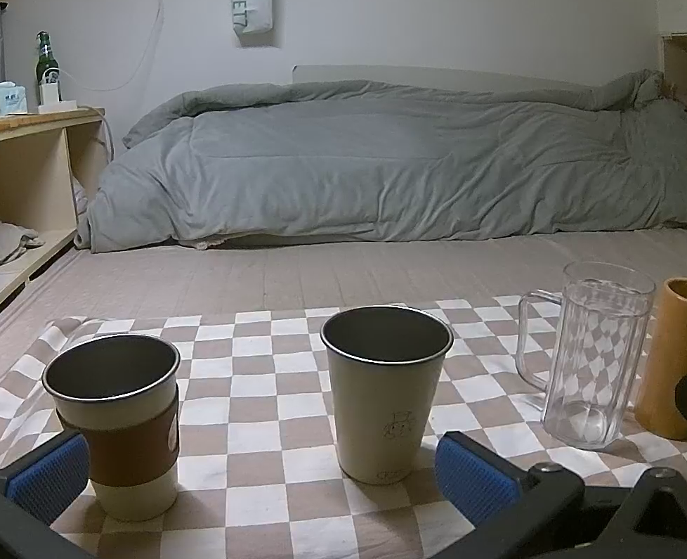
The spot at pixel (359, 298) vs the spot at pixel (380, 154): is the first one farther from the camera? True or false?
false
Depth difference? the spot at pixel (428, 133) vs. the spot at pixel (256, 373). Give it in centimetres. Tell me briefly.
Approximately 82.9cm.
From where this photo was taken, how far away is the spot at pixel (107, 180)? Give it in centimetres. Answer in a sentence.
The camera is 107.2cm from the spot at pixel (107, 180).
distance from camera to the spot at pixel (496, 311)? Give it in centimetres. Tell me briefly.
61.7cm or so.
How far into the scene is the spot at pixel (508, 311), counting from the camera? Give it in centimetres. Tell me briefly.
Close to 61.7cm.
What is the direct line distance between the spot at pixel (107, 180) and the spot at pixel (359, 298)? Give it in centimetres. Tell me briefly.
approx 63.7cm
